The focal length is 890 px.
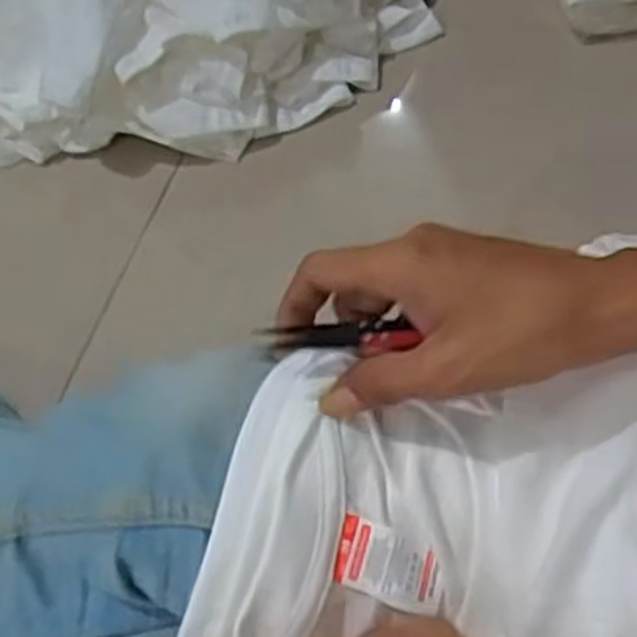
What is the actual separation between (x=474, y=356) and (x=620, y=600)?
110mm

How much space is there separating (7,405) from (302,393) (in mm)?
345

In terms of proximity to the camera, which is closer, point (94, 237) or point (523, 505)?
point (523, 505)

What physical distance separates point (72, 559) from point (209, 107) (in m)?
0.41

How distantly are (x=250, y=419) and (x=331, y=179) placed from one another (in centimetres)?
38.0

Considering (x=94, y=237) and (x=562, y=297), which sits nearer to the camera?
(x=562, y=297)

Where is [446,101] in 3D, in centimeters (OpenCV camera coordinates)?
(11.2, -19.2, 76.3)

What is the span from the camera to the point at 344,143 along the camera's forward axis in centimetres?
76.1

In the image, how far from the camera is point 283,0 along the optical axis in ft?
2.40

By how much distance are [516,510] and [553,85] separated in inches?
19.01

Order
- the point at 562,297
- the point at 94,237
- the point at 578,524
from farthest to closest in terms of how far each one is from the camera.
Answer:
the point at 94,237 > the point at 578,524 > the point at 562,297

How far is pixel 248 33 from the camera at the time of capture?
727 millimetres

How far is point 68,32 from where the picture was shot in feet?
2.33

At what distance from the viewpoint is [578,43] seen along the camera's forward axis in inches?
30.20

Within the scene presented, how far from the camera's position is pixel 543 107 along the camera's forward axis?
736 mm

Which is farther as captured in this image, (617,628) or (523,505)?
(523,505)

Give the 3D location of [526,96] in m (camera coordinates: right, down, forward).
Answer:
(0.181, -0.195, 0.746)

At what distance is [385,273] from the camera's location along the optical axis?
0.36 meters

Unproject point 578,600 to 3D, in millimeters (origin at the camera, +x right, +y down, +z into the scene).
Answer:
(102, 109, 355)

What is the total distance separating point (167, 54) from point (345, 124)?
158mm

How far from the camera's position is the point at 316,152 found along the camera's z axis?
76.0 cm

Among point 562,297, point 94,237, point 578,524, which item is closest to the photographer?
point 562,297

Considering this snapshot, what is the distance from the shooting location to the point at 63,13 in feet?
2.33
